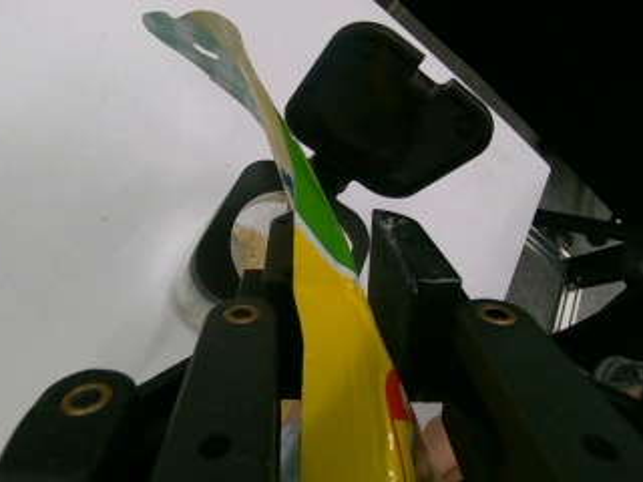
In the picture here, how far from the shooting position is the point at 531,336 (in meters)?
0.070

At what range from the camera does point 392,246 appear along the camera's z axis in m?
0.091

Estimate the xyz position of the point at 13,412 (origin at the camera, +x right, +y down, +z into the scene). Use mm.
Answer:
(-149, 83, 199)

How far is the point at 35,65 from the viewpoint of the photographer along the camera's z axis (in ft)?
0.818

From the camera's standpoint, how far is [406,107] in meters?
0.171

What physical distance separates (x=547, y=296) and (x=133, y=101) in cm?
139.3

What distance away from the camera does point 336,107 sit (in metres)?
0.182

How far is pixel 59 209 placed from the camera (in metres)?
0.233

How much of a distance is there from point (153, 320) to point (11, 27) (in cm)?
19.7

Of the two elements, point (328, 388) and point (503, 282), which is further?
point (503, 282)

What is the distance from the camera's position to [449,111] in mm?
166

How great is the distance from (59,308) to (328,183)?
6.13 inches

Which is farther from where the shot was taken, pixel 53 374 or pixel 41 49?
pixel 41 49

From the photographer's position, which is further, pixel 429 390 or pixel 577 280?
pixel 577 280

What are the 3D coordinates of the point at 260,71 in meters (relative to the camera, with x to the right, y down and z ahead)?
(-0.046, -0.127, 0.323)

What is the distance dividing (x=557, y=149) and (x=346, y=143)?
1.267 meters

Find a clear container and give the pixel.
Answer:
(244, 246)

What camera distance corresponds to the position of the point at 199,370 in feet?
0.201
